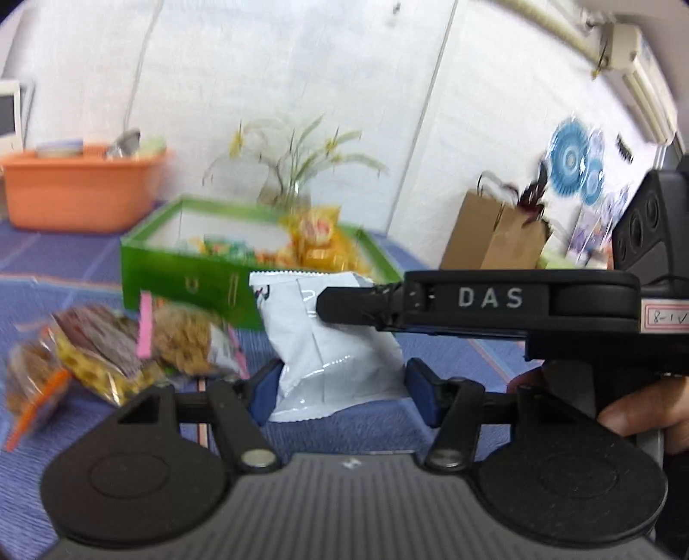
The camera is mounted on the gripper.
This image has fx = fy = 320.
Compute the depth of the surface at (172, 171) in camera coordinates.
56.8 centimetres
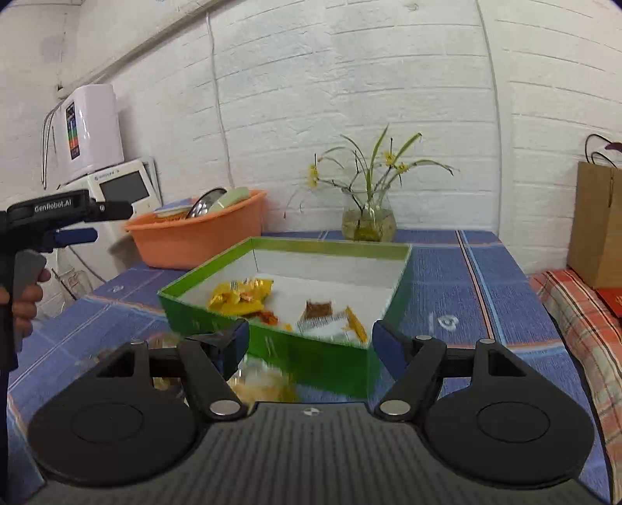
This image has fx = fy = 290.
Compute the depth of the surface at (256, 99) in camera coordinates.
63.2 centimetres
